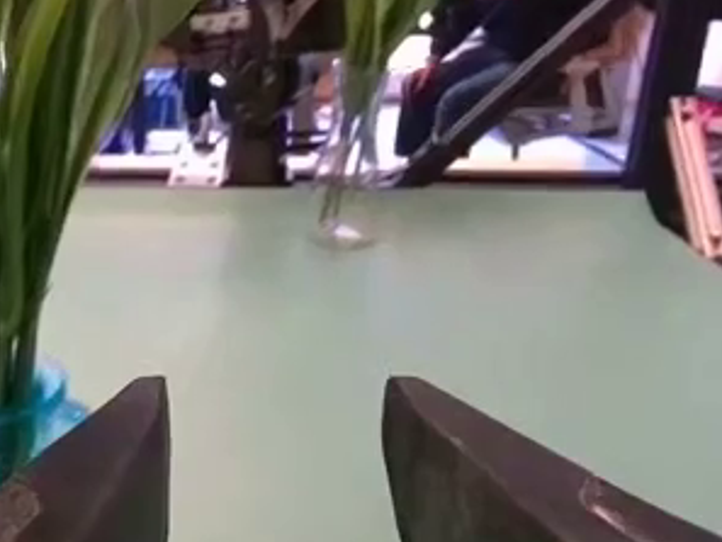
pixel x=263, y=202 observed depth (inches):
28.2
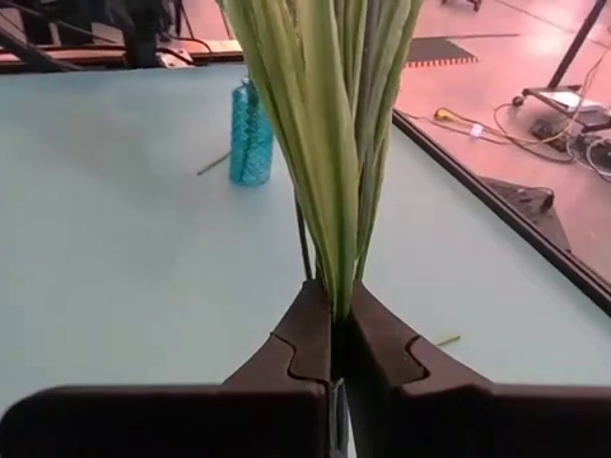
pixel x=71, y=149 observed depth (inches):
20.6
